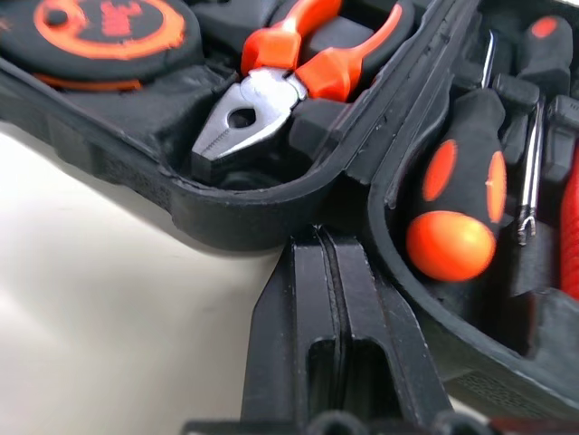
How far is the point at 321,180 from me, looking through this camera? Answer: The point at 321,180 sits about 3.1 in away.
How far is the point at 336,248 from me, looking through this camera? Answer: The point at 336,248 sits about 2.9 in away.
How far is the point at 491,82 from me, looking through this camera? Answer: The point at 491,82 sits about 5.6 in away.
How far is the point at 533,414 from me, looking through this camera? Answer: The point at 533,414 sits about 2.8 in away.
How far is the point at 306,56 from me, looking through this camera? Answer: The point at 306,56 sits about 5.0 in away.
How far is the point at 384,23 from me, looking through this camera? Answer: The point at 384,23 sits about 5.8 in away.
